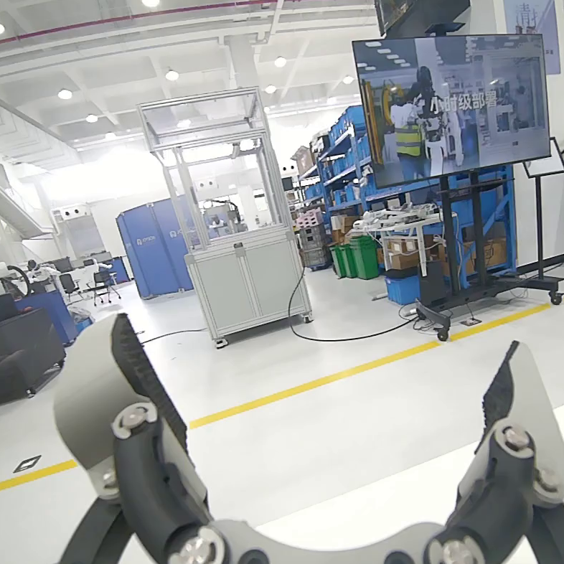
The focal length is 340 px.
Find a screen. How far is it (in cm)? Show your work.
Position in the image: (458, 107)
Edge pixels: (446, 36), (465, 168)
Apparent size = √((465 - 446)² + (168 - 36)²) = 133 px
Real size ≈ 78.8 cm
Distance from the camera = focal length × real size / apparent size = 340 × 78.8 / 133 = 201.4 cm
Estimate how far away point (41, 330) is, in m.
3.35
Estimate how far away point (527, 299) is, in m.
2.62
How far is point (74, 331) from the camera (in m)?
4.52
